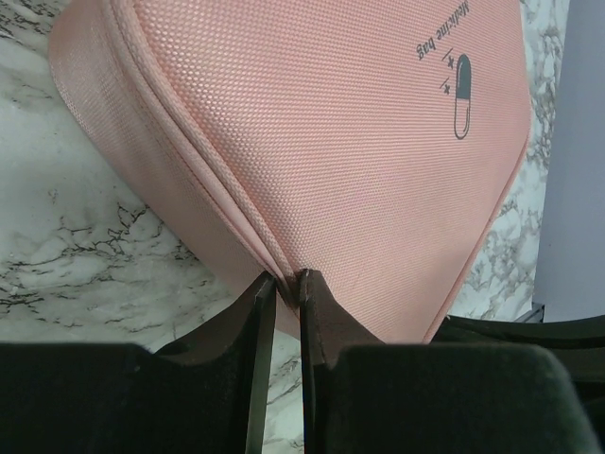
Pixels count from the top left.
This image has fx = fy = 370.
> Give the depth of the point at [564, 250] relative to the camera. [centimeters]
~69.4cm.
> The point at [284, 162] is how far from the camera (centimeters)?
~13.0cm.
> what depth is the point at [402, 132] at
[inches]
~6.7in.
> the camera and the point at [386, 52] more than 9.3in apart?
No.
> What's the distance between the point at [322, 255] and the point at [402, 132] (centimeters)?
~7.0cm.
